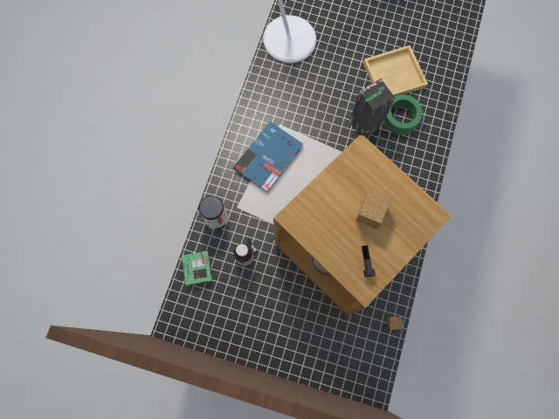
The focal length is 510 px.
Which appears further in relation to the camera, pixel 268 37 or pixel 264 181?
pixel 268 37

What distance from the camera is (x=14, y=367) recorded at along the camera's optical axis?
2159 mm

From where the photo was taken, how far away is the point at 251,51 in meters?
2.544

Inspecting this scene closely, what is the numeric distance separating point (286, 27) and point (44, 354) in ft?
5.416

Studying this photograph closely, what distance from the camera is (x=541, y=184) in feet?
7.745

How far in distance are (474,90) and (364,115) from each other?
134.1 cm

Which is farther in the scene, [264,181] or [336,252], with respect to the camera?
[264,181]

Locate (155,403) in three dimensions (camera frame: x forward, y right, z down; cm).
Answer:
(212.0, -50.7, 79.3)

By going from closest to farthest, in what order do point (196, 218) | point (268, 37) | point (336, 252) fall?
point (336, 252), point (196, 218), point (268, 37)

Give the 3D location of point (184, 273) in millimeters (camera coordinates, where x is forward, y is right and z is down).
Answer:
(1394, -255, 173)

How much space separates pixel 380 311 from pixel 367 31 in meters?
0.870

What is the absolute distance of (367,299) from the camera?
1.100m

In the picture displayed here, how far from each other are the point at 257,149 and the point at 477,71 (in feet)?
5.077

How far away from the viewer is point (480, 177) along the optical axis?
2370mm

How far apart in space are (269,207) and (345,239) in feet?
1.259

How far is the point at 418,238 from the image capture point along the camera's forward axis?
3.725 ft

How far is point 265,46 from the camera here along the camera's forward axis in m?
1.588

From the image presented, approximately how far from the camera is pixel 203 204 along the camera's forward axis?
1345 mm

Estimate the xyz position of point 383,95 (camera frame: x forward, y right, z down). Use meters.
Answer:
(1.345, 0.275, -0.300)

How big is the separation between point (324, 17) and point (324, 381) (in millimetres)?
1099

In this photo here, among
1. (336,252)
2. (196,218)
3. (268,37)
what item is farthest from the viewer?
(268,37)

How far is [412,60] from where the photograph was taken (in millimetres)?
1579
